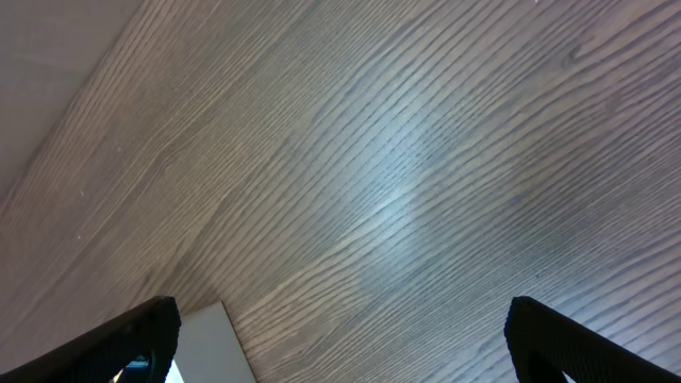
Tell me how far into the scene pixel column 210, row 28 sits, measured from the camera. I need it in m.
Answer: 0.395 m
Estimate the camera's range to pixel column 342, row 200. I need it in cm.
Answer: 36.4 cm
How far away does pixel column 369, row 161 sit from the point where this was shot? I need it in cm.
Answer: 35.1 cm
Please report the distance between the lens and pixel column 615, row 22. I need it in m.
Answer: 0.278 m
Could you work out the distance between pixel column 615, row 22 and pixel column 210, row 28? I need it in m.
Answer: 0.394 m
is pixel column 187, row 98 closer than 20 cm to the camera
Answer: no
